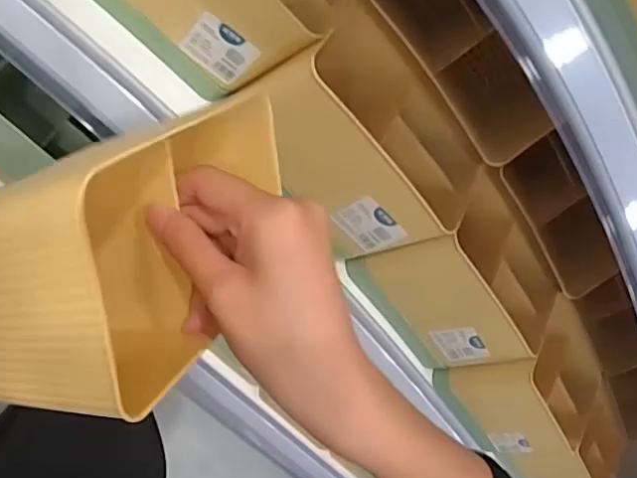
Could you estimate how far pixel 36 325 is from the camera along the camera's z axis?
0.199 meters

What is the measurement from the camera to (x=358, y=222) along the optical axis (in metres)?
0.449

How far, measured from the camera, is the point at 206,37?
15.20 inches

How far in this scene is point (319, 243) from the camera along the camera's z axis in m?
0.239

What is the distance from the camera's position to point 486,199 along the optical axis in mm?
506

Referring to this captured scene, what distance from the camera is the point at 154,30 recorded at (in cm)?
39.4

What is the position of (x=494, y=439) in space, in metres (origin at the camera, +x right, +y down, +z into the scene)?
(0.207, 0.208, 0.632)

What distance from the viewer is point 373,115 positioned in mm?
445

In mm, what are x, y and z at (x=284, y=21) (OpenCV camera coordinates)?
(-14, -131, 361)

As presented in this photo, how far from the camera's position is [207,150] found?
1.091ft

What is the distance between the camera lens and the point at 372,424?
0.232 m
